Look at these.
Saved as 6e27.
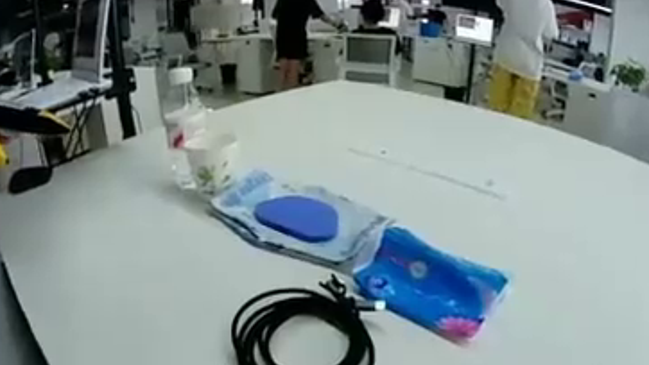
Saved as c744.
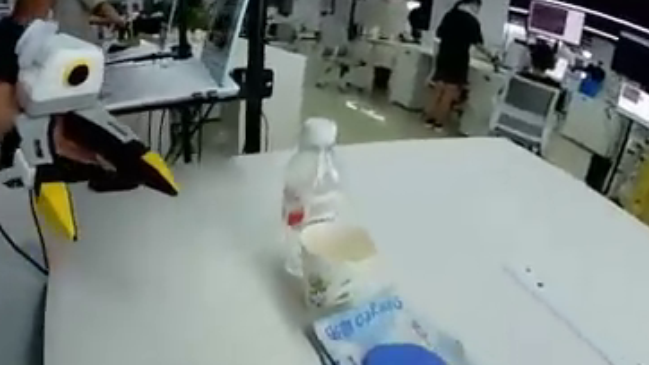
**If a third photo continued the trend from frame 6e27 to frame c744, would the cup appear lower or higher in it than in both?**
lower

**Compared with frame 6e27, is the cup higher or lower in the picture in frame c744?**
lower

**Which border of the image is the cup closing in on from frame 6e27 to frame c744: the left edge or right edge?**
right edge

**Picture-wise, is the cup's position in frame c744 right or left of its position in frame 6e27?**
right

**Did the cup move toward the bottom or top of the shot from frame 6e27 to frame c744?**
bottom

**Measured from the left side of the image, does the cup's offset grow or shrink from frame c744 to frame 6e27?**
shrink

